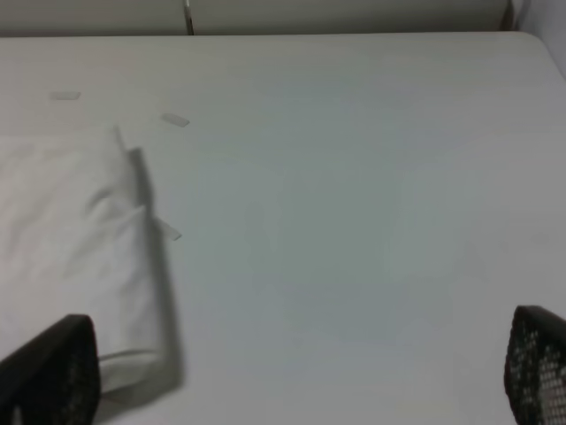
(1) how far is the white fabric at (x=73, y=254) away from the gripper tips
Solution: 348 millimetres
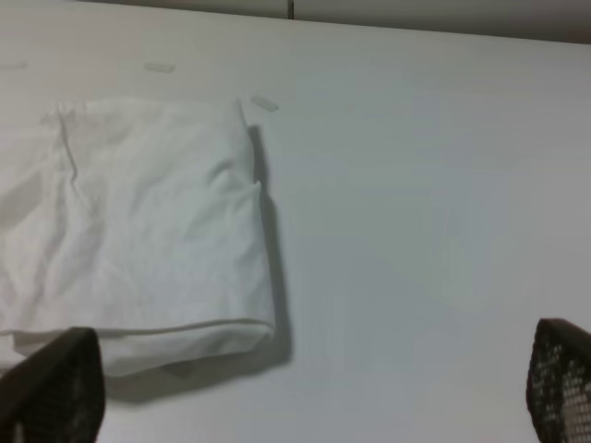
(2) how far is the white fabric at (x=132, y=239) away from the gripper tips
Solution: 321 millimetres
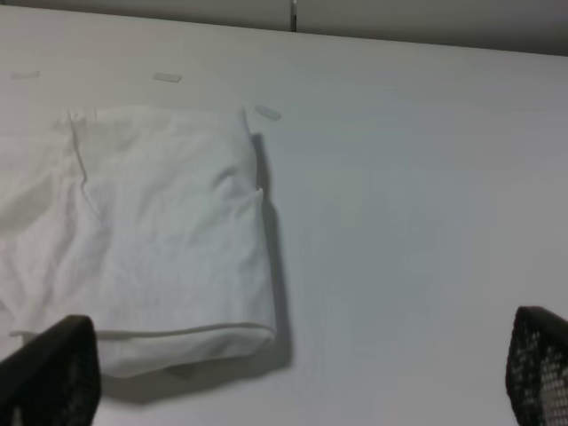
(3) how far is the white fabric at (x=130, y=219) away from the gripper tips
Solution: 326 millimetres
